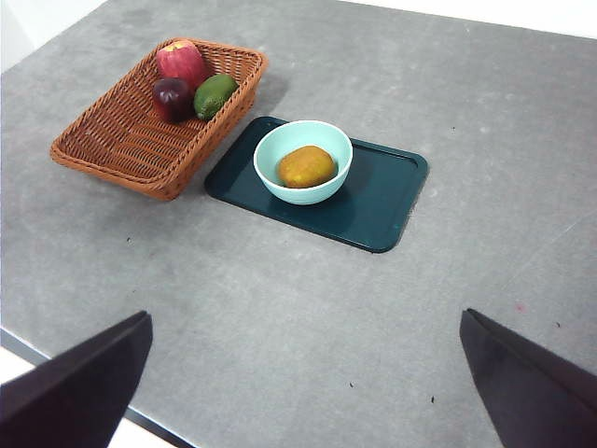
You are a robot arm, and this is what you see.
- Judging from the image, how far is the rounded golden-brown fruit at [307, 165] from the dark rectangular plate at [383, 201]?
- ~0.105 meters.
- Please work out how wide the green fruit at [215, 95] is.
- ~0.045 meters.
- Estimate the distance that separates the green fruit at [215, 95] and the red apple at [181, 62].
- ~0.087 meters.
